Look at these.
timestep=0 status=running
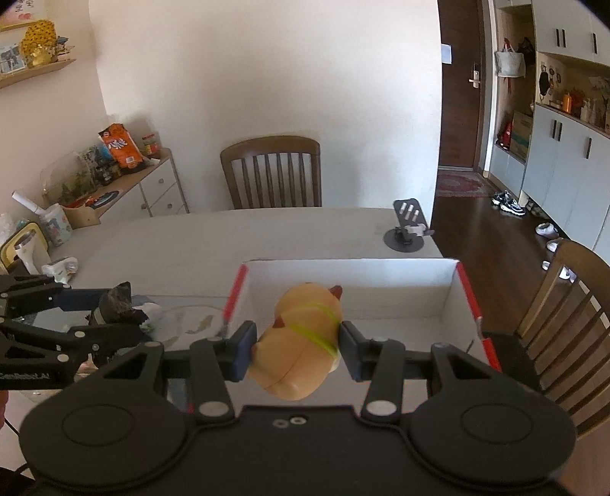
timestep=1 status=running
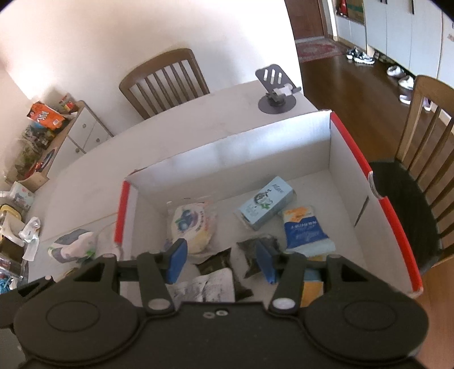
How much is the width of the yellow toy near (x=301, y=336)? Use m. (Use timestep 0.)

I'd put it at 0.037 m.

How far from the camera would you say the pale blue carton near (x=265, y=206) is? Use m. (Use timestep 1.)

It's about 0.257 m away.

